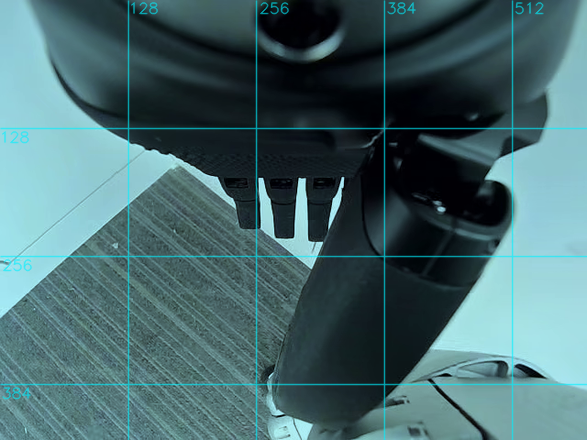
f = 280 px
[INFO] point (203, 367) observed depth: 51.6 centimetres.
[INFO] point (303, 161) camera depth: 7.6 centimetres.
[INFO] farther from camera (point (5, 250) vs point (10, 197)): Point (5, 250).
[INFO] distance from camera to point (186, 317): 53.8 centimetres.
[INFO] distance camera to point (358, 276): 6.2 centimetres.
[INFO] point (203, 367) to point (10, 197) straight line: 42.9 centimetres.
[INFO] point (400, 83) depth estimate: 4.7 centimetres.
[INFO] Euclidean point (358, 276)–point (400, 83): 3.8 centimetres.
